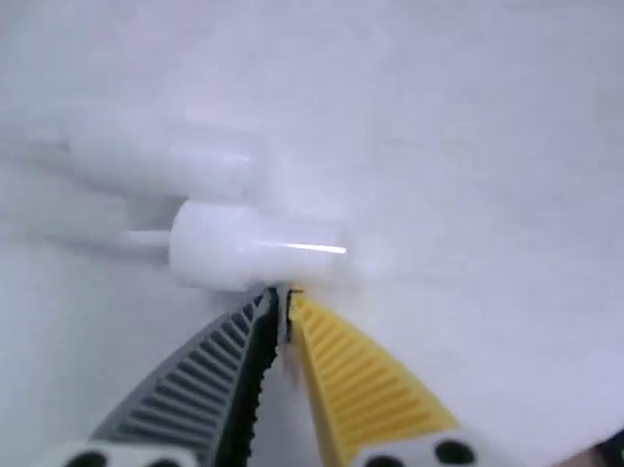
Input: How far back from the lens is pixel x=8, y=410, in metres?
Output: I'd estimate 0.174 metres.
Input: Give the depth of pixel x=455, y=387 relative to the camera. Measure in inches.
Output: 5.7 inches.
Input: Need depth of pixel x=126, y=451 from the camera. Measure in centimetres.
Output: About 7.4 centimetres from the camera.
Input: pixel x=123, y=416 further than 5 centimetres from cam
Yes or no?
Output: Yes.
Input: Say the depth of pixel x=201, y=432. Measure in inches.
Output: The camera is 3.2 inches from pixel x=201, y=432.
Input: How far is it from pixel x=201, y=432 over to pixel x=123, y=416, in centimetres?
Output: Best guess: 1.6 centimetres.
